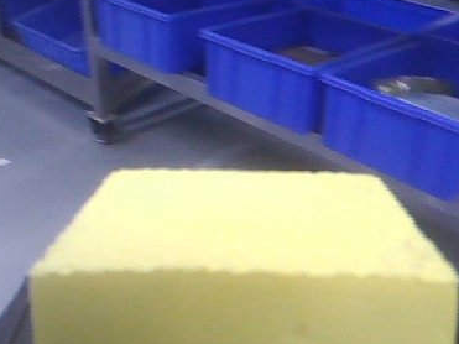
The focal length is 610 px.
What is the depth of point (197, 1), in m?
2.049
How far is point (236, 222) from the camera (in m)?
0.088
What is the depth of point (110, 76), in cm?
213.1
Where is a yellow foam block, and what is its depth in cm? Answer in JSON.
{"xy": [245, 300], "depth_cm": 7.6}
